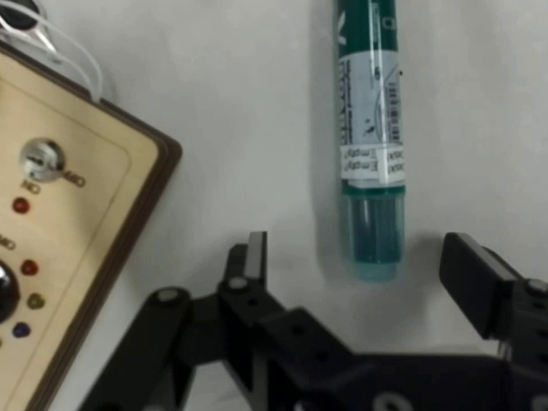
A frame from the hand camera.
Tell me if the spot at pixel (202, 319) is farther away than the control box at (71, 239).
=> No.
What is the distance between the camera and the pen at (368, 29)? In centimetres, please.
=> 14.3 cm.
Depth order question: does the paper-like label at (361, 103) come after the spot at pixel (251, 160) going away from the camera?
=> No.
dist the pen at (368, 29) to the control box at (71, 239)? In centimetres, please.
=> 12.6 cm.
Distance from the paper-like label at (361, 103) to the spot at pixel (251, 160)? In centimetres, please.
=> 4.9 cm.
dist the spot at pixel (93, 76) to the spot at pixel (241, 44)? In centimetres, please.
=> 6.0 cm.
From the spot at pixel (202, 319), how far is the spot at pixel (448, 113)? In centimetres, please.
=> 12.2 cm.
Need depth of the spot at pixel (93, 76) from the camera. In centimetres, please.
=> 16.8 cm.
